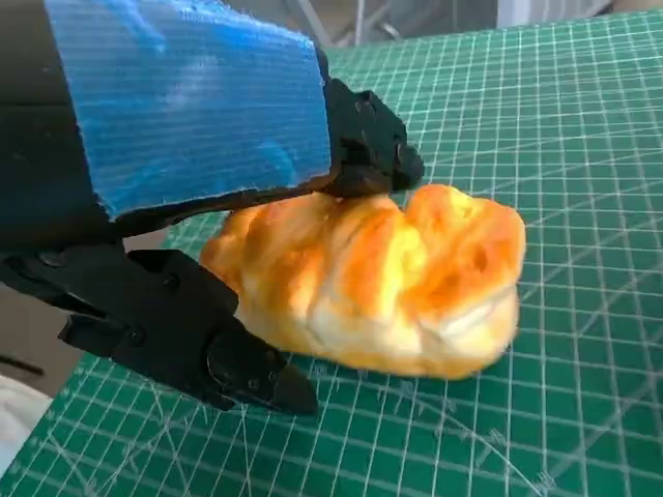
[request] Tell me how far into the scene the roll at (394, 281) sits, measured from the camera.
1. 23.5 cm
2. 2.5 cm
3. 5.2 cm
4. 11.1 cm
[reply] 4
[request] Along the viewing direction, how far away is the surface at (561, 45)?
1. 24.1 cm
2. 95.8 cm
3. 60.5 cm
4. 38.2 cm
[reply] 1
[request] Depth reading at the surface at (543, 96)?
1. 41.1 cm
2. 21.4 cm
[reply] 2
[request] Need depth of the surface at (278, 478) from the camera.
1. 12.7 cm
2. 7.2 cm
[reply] 1
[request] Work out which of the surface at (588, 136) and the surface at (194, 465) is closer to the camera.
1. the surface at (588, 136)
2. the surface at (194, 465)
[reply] 2
